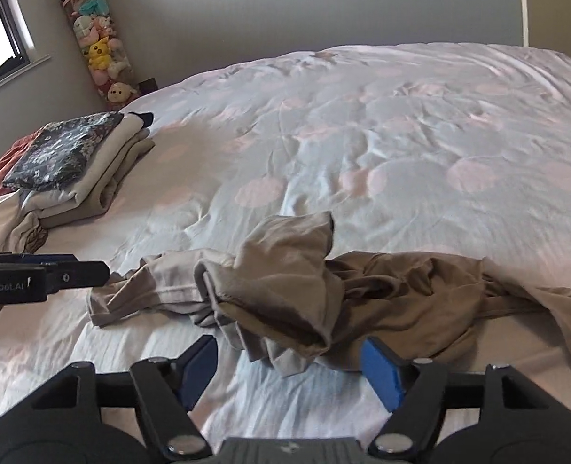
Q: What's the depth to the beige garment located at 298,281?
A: About 19.9 centimetres from the camera.
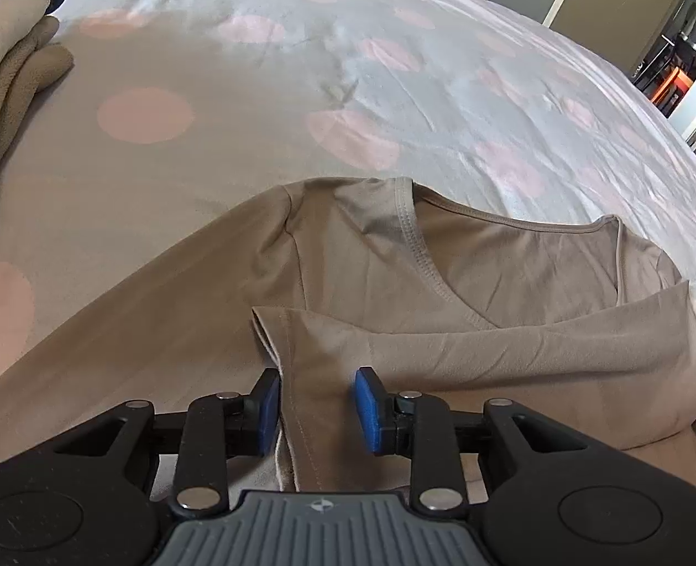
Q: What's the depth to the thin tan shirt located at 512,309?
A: About 24.8 centimetres from the camera.
